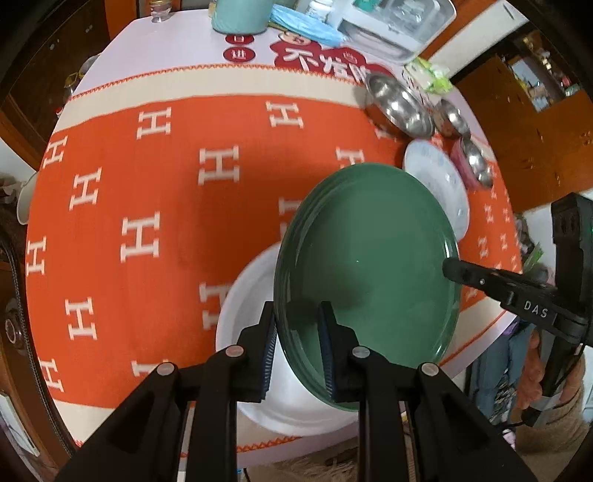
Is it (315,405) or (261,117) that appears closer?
(315,405)

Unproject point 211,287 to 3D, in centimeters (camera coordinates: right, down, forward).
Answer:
(-8.2, 3.5, 20.9)

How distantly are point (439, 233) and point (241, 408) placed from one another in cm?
24.7

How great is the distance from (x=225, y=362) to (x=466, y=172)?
1.551ft

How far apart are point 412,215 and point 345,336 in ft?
0.406

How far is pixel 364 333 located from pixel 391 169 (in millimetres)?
120

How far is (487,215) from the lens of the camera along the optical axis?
0.413 meters

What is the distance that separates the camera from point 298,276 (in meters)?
0.128

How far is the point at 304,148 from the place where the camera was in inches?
10.56

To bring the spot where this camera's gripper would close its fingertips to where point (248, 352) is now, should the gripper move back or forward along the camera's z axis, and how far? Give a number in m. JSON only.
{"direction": "back", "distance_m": 0.051}

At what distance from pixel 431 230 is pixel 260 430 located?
27.0 centimetres

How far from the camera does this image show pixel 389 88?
30.8 cm

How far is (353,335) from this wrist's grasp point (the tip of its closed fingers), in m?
0.049

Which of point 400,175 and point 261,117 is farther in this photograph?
point 261,117

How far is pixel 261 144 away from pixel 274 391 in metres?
0.279

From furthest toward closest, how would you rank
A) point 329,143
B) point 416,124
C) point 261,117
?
point 416,124
point 329,143
point 261,117

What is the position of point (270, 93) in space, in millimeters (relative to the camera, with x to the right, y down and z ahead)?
(-35, -225, 269)

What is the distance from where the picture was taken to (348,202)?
0.470 ft

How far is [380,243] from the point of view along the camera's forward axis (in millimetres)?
153

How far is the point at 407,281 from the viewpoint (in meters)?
0.158

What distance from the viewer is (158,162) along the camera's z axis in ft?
0.683

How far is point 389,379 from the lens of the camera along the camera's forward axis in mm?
61

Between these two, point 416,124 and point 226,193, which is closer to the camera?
point 226,193

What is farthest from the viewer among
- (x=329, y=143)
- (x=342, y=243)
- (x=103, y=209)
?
(x=329, y=143)

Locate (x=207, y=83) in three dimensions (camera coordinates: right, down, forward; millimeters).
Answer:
(-124, -239, 242)

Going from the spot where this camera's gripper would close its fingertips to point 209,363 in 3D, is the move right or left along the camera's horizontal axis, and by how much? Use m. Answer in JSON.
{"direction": "left", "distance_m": 0.029}

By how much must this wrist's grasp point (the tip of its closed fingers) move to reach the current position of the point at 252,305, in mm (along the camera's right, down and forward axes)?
(-39, 16, 75)
